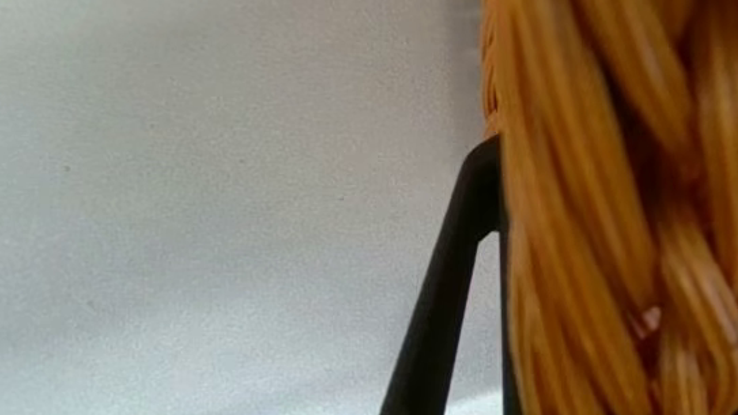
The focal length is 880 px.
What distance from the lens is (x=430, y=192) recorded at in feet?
0.597

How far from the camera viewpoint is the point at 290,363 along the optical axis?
0.672 ft

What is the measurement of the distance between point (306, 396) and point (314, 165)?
0.228 ft

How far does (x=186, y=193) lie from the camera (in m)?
0.167

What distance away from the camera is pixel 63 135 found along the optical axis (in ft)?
0.499

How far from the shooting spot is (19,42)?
14.0 centimetres

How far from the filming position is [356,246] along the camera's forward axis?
186mm

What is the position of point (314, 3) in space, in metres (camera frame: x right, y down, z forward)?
(-0.008, -0.034, 0.148)

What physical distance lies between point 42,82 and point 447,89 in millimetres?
68

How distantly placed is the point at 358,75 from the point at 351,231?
0.038m

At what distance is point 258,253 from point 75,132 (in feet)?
0.145

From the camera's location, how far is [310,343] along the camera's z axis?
203mm

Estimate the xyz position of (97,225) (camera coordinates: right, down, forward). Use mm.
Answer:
(-48, 3, 166)

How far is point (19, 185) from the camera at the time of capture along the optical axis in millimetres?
157

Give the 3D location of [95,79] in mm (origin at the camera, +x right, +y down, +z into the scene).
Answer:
(-42, -20, 147)

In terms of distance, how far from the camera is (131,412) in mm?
202

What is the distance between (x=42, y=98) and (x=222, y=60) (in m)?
0.028

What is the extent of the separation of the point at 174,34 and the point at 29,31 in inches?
0.81
